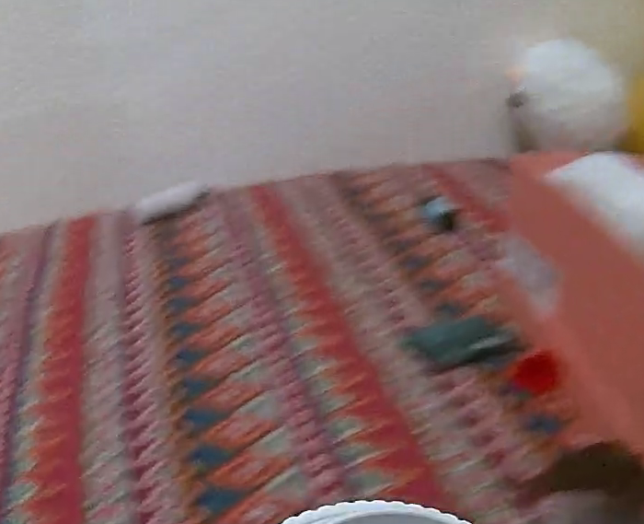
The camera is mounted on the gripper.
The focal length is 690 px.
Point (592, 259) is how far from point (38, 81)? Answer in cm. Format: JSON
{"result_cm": 65.2}

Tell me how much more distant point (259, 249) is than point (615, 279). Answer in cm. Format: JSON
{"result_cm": 27.0}

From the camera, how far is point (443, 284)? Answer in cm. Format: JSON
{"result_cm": 56.4}

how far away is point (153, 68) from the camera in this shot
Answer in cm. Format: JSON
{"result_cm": 78.6}

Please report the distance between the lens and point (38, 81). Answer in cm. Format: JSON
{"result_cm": 74.9}

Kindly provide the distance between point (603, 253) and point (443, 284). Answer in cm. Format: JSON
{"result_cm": 19.3}

